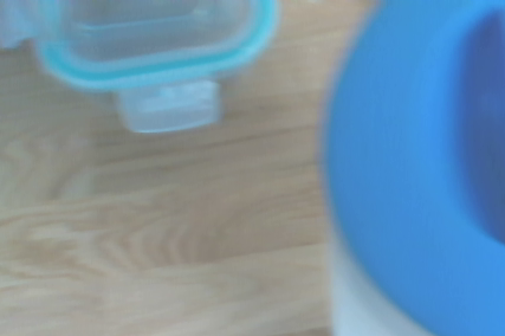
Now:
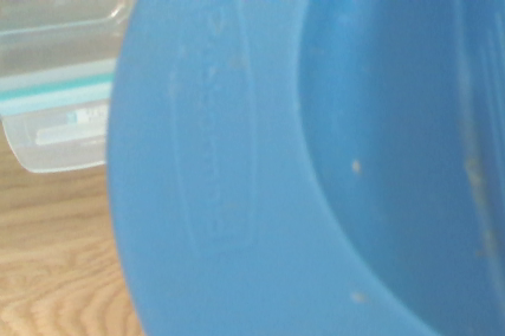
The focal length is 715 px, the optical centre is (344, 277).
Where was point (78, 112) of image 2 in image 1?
[171, 87]
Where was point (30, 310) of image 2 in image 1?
[125, 240]
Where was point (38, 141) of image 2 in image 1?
[141, 109]
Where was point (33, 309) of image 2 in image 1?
[128, 239]
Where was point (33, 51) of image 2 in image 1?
[132, 39]
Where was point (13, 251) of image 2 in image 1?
[110, 195]
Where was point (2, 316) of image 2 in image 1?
[104, 245]
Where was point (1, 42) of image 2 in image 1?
[106, 31]
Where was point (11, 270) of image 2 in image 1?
[109, 209]
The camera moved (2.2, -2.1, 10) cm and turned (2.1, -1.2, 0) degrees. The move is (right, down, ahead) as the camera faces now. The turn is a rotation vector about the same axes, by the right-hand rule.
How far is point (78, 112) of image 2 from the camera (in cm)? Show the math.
Same point in image 1: (171, 87)
Lens distortion: small
Corrected for the turn = (171, 87) rotated by (-2.1, 1.2, 0) degrees = (188, 116)
Parallax in x = 188 - 78 = 110 px
Pixels from centre = 188 - 344 = -156 px
Depth = (focal length * move right - pixels from centre * move ahead) / parallax = (715 * 2.2 - (-156) * 10) / 110 = (1573 - (-1560)) / 110 = 3133 / 110 = 28.5 cm
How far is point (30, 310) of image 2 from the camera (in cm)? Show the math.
Same point in image 1: (125, 240)
Lens distortion: small
Corrected for the turn = (125, 240) rotated by (-2.1, 1.2, 0) degrees = (142, 266)
Parallax in x = 142 - 30 = 112 px
Pixels from centre = 142 - 344 = -202 px
Depth = (focal length * move right - pixels from centre * move ahead) / parallax = (715 * 2.2 - (-202) * 10) / 112 = (1573 - (-2020)) / 112 = 3593 / 112 = 32.1 cm
